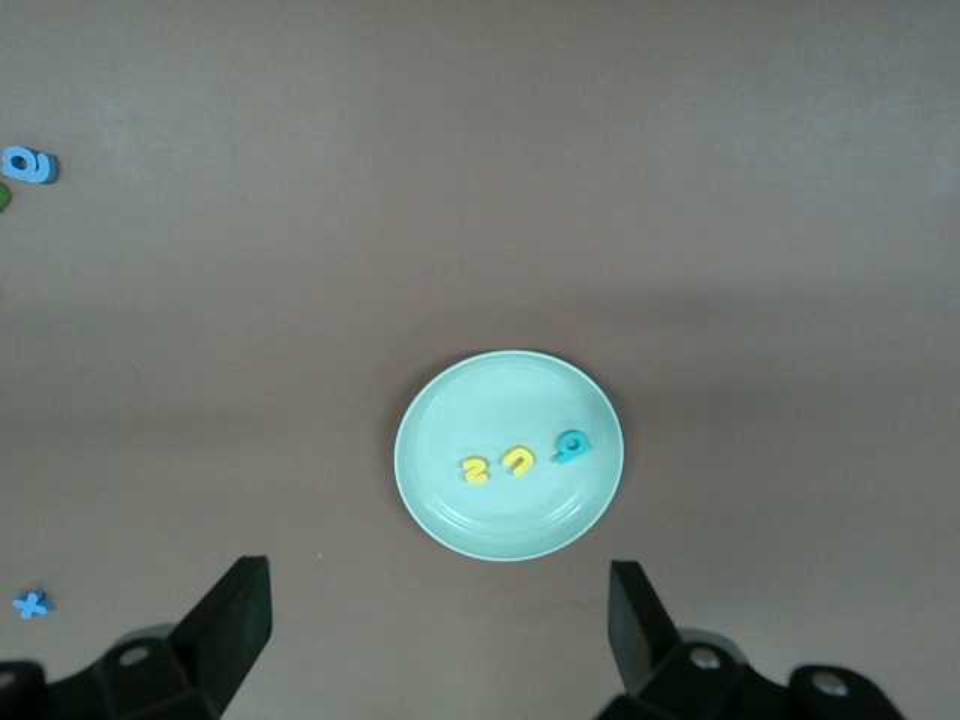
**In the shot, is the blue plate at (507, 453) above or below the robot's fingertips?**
Above.

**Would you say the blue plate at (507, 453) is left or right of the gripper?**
Right.

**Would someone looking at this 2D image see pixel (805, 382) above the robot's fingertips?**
Yes.

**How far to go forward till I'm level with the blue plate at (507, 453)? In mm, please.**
~348 mm.

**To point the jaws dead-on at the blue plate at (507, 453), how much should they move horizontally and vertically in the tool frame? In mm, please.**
35 mm to the right, 62 mm down.

